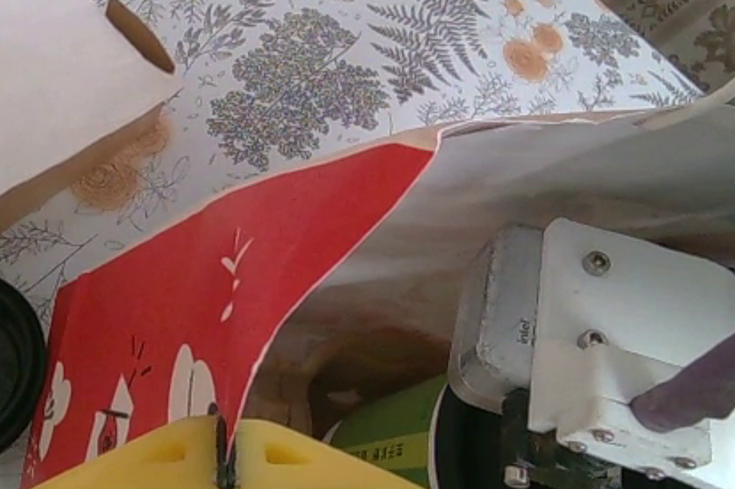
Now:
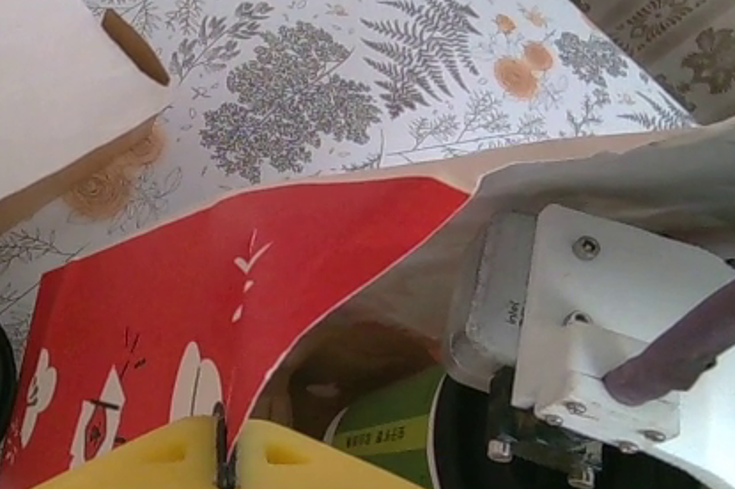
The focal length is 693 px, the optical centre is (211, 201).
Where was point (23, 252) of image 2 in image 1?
[32, 244]
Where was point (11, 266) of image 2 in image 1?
[20, 258]
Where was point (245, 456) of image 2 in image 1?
on the gripper
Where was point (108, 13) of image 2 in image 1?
[113, 3]
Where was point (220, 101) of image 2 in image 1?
[227, 90]
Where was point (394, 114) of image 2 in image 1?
[402, 99]
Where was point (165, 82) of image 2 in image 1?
[170, 70]
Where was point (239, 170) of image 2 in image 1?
[247, 158]
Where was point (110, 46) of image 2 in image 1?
[115, 36]
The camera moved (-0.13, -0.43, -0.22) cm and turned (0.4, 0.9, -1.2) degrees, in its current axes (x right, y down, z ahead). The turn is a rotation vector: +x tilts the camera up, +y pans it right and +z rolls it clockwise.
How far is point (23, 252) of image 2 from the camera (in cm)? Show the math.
In image 1: (32, 244)
Lens distortion: small
Without the rotation = (32, 244) rotated by (-0.4, -0.9, 1.2) degrees = (19, 245)
Disparity in y = 245 - 252 = -7 px, too small to triangulate
Estimated depth: about 38.1 cm
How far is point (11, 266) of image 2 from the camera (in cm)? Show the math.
In image 1: (20, 258)
Lens distortion: small
Without the rotation = (20, 258) rotated by (-0.4, -0.9, 1.2) degrees = (7, 259)
Disparity in y = 259 - 266 = -7 px, too small to triangulate
Estimated depth: about 37.6 cm
